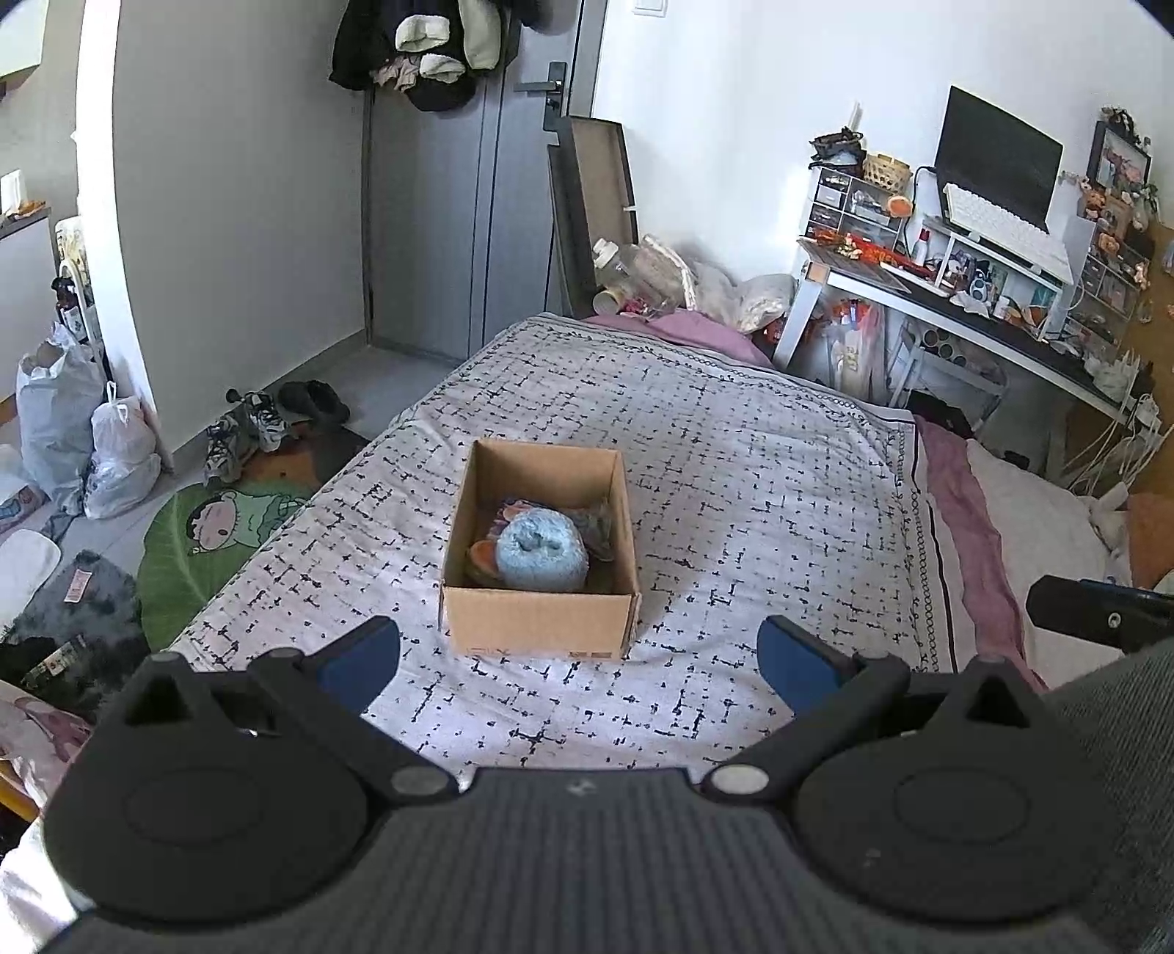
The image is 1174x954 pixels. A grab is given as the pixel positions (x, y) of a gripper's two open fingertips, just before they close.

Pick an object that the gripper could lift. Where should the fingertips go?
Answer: [[566, 526], [640, 531]]

